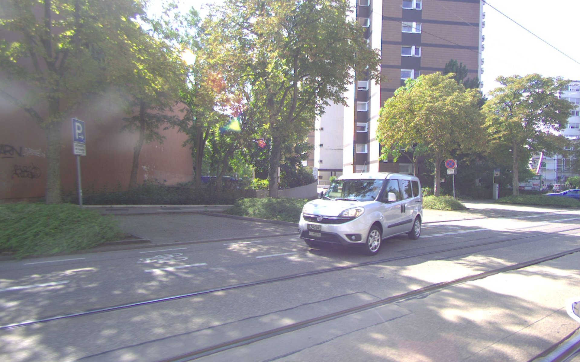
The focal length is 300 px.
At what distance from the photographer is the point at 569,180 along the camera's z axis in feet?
163

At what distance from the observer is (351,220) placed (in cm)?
618

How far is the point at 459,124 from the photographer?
2060 cm

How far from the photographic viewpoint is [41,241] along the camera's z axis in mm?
6288

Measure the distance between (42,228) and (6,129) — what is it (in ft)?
28.2

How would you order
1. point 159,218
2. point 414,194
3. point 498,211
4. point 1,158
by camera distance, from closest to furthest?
point 414,194 < point 159,218 < point 1,158 < point 498,211

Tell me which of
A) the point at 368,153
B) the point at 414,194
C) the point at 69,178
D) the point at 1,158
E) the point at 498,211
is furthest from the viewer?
the point at 368,153

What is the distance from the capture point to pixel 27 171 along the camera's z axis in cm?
1301

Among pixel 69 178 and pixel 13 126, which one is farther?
pixel 69 178

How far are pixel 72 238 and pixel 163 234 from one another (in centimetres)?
209

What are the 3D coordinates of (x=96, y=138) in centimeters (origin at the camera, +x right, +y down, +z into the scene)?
(-1198, -262, 1822)

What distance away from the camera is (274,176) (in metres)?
13.4

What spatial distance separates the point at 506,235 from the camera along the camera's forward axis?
349 inches

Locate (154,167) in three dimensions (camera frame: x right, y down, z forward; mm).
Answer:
(-12827, -1372, 27681)

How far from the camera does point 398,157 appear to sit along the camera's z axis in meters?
36.3

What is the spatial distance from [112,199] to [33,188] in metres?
3.12

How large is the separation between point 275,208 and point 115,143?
14.8 m

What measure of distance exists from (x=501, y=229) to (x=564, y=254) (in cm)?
373

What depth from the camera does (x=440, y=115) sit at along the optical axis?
16185 mm

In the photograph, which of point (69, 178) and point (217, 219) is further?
point (69, 178)

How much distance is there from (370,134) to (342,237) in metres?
33.8

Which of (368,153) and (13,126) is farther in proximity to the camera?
(368,153)

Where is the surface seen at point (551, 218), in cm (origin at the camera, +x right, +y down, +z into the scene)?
(1183, 155, 1357)
